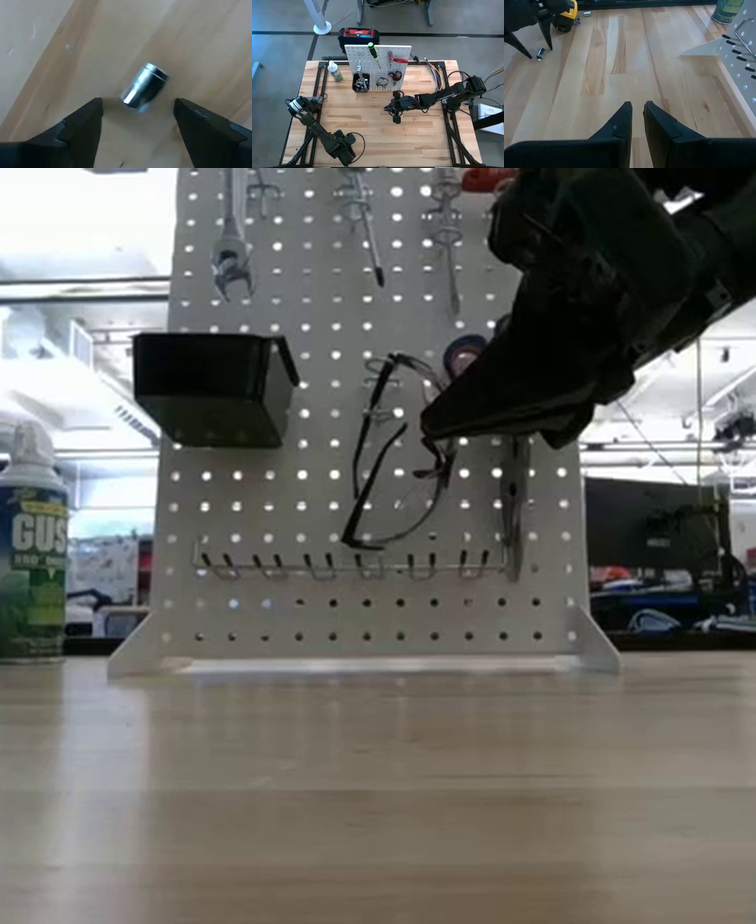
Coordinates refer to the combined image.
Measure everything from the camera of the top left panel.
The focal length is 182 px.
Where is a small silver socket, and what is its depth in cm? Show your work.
Location: (143, 85)
Edge pixels: (130, 107), (159, 68)
Size in the image = √((159 - 130)² + (107 - 68)²) = 49 px
Actual size ≈ 2.7 cm
Distance = focal length × actual size / size in the image = 182 × 2.7 / 49 = 10.0 cm
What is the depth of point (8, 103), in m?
0.11
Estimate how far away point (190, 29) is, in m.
0.10
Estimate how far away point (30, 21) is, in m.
0.10
